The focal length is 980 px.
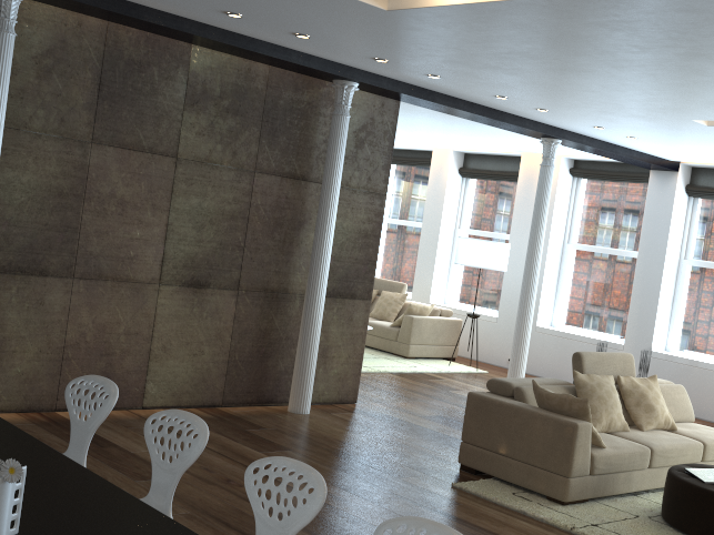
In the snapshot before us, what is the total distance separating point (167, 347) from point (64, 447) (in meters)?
1.64

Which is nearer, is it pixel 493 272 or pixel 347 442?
pixel 347 442

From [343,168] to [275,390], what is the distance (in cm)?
208

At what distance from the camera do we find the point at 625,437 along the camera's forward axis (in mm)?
7421

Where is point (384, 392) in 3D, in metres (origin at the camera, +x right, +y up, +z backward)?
(0.29, -1.30, -10.27)

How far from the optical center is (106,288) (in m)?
7.52

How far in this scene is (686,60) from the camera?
19.8ft

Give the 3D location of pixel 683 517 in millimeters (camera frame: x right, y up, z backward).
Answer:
(2100, -1611, -6269)

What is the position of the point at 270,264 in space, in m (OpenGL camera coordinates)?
(-0.74, 0.02, -8.51)

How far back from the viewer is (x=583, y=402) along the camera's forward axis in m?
6.63

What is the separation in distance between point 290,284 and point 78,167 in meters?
2.22

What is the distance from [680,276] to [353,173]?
17.1 feet

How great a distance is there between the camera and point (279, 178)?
846 centimetres

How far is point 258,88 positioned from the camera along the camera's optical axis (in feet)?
26.9

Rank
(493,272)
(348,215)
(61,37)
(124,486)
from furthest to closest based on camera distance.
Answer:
(493,272)
(348,215)
(61,37)
(124,486)

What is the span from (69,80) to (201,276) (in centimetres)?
188

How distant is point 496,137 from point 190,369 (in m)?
5.52

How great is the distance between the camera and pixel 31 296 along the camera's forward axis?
715 cm

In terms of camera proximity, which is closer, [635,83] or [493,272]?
[635,83]

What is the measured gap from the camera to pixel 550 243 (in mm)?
13278

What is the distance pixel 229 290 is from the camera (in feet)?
27.1

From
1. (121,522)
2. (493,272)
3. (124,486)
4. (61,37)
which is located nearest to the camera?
(121,522)

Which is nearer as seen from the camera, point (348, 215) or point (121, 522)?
point (121, 522)
